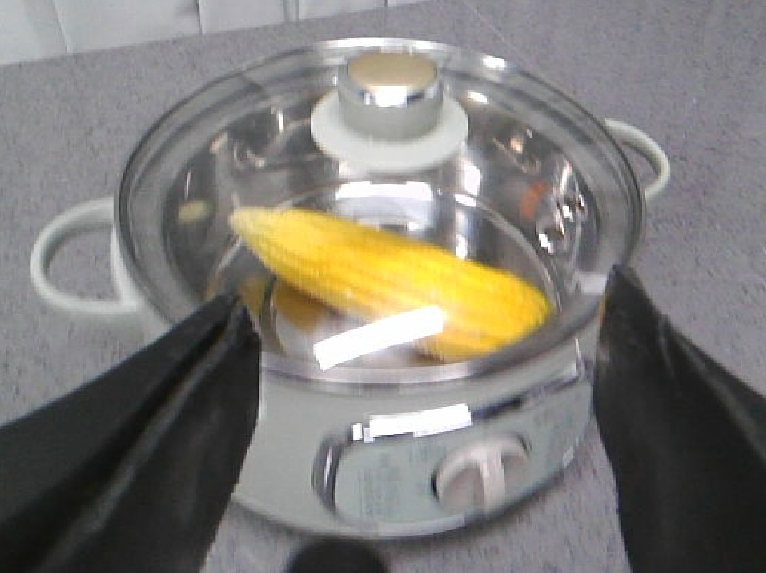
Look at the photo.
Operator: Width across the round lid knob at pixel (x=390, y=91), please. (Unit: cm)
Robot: It measures about 4.2 cm.
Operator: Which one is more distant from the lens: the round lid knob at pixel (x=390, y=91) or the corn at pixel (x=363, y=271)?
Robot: It's the corn.
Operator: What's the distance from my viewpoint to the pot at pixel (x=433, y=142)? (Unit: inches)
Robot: I'd say 12.4 in.
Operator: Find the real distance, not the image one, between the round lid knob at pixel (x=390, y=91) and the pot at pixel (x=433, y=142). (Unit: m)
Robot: About 0.032 m apart.
